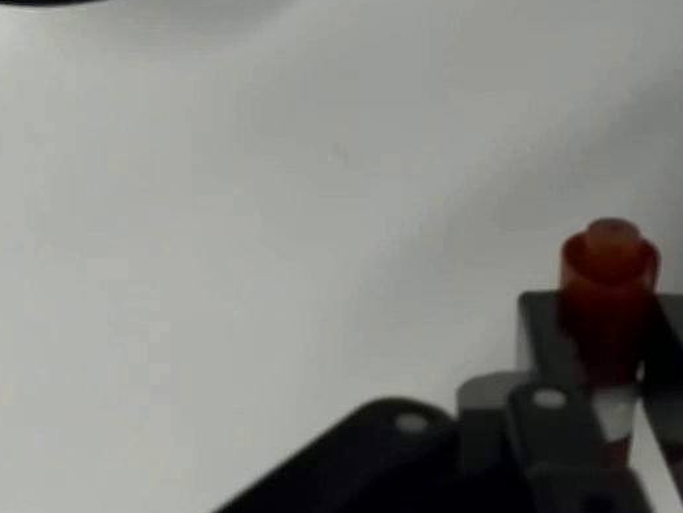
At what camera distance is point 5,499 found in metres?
0.309

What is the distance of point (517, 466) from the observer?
116 millimetres

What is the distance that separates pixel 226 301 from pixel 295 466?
189mm

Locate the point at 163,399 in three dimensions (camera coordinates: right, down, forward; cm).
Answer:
(-5.5, 4.4, 30.6)

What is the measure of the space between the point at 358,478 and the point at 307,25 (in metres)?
0.191

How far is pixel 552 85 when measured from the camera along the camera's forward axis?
292 millimetres

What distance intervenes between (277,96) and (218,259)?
0.052m

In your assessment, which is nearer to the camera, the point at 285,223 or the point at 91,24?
the point at 91,24

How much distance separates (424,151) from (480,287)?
50 mm

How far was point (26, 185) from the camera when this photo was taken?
0.280 meters

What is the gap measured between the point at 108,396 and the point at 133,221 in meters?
0.057

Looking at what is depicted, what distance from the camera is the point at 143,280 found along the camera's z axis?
293 mm

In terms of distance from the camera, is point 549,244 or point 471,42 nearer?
point 471,42

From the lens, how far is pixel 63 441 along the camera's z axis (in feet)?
1.001

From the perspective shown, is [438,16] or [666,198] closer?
[438,16]

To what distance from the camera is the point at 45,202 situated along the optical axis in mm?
282

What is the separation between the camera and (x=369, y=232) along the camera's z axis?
0.298m

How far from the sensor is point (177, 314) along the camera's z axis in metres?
0.297

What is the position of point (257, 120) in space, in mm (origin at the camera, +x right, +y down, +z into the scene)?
(-24, -40, 283)

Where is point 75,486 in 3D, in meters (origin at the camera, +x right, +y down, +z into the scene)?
(-0.083, 0.072, 0.310)
